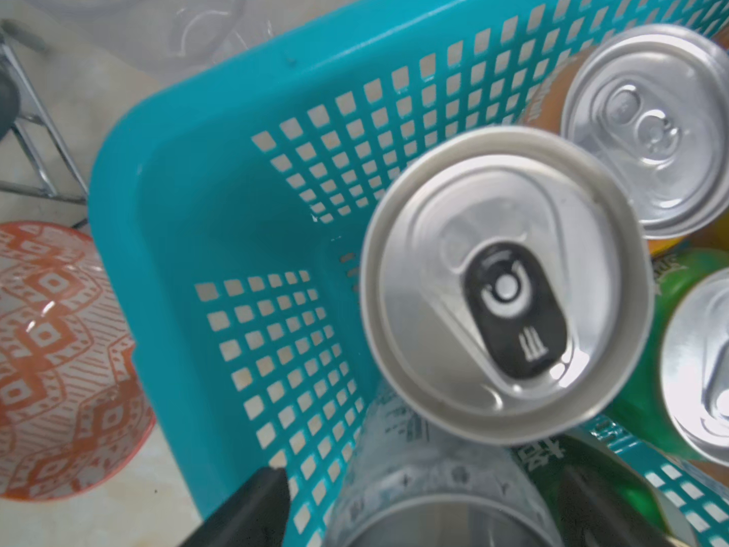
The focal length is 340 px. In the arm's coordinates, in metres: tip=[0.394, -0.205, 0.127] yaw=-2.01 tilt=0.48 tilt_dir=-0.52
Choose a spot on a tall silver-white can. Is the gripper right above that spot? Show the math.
Tall silver-white can: pixel (506, 278)
Where the gripper would land: (414, 467)
Gap right in the picture ≈ 0.016 m
Gap up in the picture ≈ 0.051 m
Picture right, in the arm's axes = (cos(yaw), sin(yaw)) = (cos(-2.01), sin(-2.01)) = (-0.425, -0.905)
Picture up, in the arm's axes = (-sin(yaw), cos(yaw)) = (0.905, -0.425)
Move = gap right × picture right + gap up × picture up = 0.016 × (-0.425, -0.905) + 0.051 × (0.905, -0.425) = (0.039, -0.036) m
Target = tip + move = (0.394, -0.205) + (0.039, -0.036) = (0.433, -0.241) m
Distance to move = √(0.039² + (-0.036)²) = 0.053 m
Lined up (within 0.02 m)? 0.053 ≥ 0.02, so no
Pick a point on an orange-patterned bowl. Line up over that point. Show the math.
Orange-patterned bowl: pixel (21, 355)
Where the gripper would land: (414, 467)
Gap right in the picture ≈ -0.204 m
Gap up in the picture ≈ 0.016 m
Picture right, in the arm's axes = (cos(yaw), sin(yaw)) = (cos(-2.01), sin(-2.01)) = (-0.425, -0.905)
Picture up, in the arm's axes = (-sin(yaw), cos(yaw)) = (0.905, -0.425)
Move = gap right × picture right + gap up × picture up = -0.204 × (-0.425, -0.905) + 0.016 × (0.905, -0.425) = (0.101, 0.178) m
Target = tip + move = (0.394, -0.205) + (0.101, 0.178) = (0.495, -0.027) m
Distance to move = √(0.101² + 0.178²) = 0.205 m
Lined up already (within 0.02 m)? 0.205 ≥ 0.02, so no
